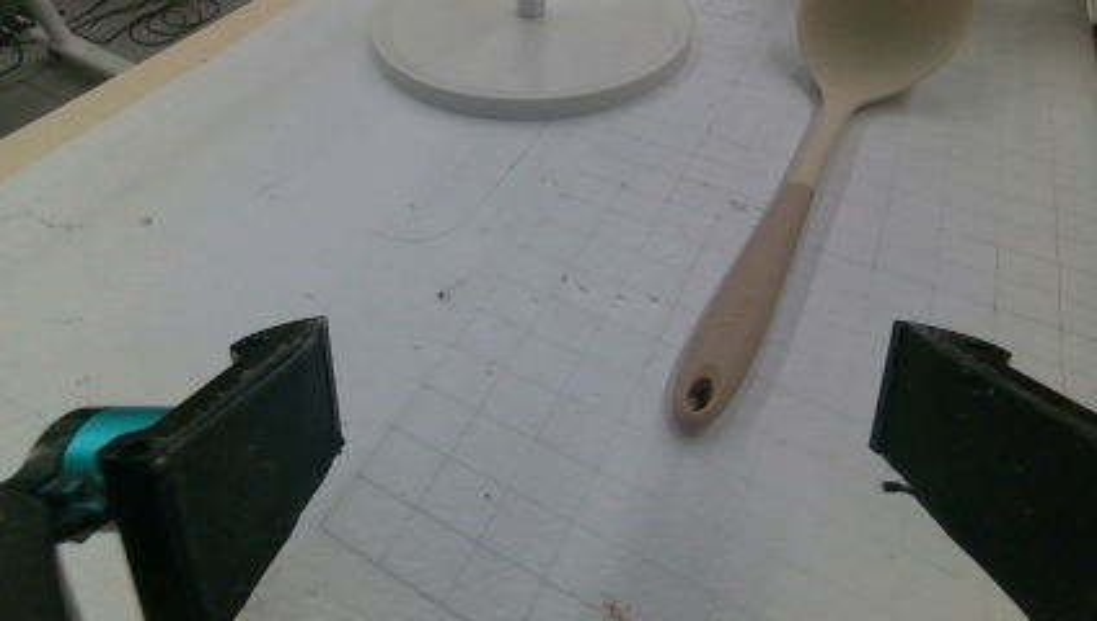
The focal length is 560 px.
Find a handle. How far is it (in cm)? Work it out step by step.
Position in the image: (728, 332)
Edge pixels: (718, 293), (769, 318)
Apparent size = √((769 - 718)² + (318 - 293)²) = 57 px
Actual size ≈ 2.1 cm
Distance from the camera = focal length · actual size / apparent size = 560 · 2.1 / 57 = 20.6 cm
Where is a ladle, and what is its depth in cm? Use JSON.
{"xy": [878, 45], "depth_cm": 31.5}
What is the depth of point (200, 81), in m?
0.341
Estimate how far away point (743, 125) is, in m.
0.311
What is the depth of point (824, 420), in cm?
20.0
